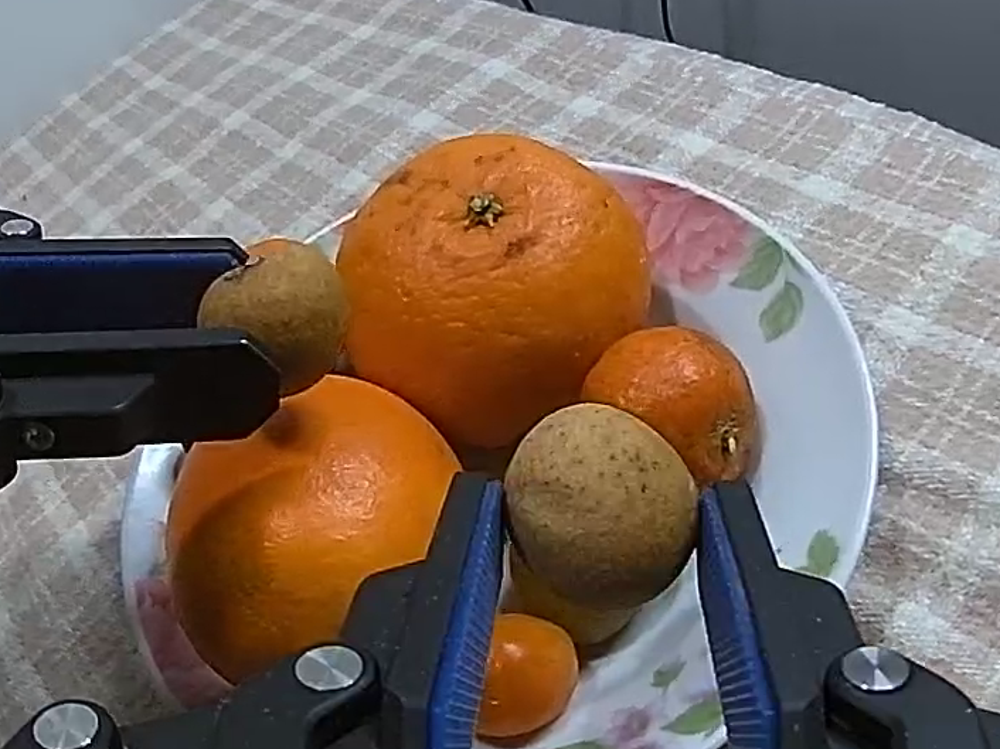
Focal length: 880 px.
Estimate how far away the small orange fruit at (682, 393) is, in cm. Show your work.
Actual size ≈ 3.7 cm
Edge pixels: (614, 343), (756, 448)
Size in the image = √((756 − 614)² + (448 − 343)²) = 177 px
Distance from the camera = focal length × actual size / size in the image = 880 × 3.7 / 177 = 18.4 cm
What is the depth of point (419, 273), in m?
0.183
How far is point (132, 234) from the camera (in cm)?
32.8
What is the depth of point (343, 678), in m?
0.077
